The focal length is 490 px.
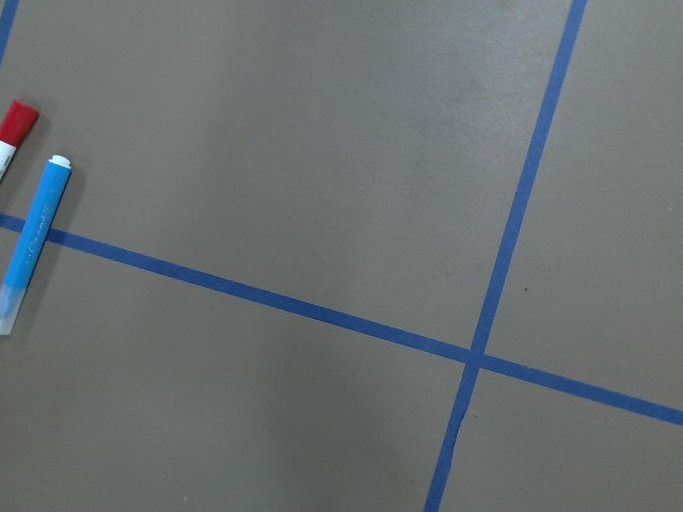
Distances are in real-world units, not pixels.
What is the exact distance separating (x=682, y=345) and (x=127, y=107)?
1.404ft

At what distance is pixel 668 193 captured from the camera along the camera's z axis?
34.3 centimetres

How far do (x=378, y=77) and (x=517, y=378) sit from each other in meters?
0.234

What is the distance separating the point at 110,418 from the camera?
1.158 ft

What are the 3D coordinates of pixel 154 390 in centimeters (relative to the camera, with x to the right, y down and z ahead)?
(-13.4, 9.8, 35.3)

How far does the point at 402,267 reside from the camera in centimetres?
34.9

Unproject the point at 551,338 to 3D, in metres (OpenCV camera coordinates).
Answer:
(0.146, 0.059, 0.343)

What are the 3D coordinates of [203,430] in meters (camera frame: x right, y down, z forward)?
(-0.099, 0.126, 0.351)

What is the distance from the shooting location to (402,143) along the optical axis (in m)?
0.351

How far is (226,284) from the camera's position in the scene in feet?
1.158

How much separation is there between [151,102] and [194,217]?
9.0cm

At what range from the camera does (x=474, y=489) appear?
13.51 inches

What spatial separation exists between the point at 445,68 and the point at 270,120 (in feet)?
0.428

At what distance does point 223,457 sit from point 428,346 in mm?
165

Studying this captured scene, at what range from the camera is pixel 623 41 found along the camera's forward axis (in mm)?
347

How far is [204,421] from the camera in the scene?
1.151 feet

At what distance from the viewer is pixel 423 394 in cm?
34.6

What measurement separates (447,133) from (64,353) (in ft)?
1.042
